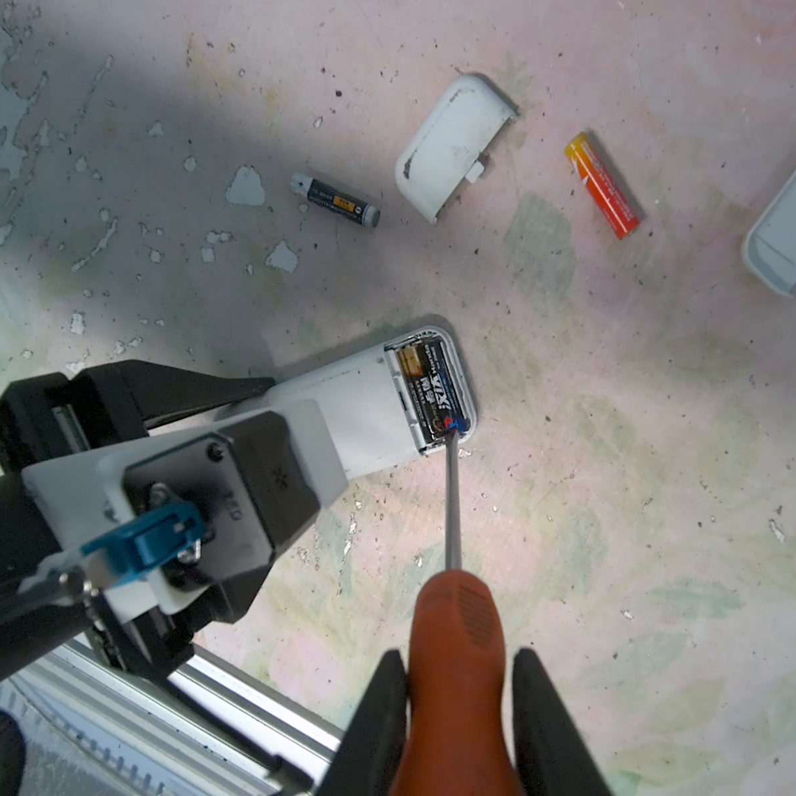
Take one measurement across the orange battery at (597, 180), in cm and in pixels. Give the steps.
Actual size ≈ 4.3 cm
Edges: (573, 139), (629, 232)
Apparent size = sqrt((629 - 573)^2 + (232 - 139)^2) = 109 px
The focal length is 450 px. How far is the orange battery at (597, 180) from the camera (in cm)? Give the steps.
Depth = focal length * actual size / apparent size = 450 * 4.3 / 109 = 17.8 cm
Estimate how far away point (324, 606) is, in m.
0.26
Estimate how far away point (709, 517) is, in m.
0.21
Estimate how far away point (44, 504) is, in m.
0.14
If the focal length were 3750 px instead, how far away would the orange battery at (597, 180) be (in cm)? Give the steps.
Depth = focal length * actual size / apparent size = 3750 * 4.3 / 109 = 147.9 cm
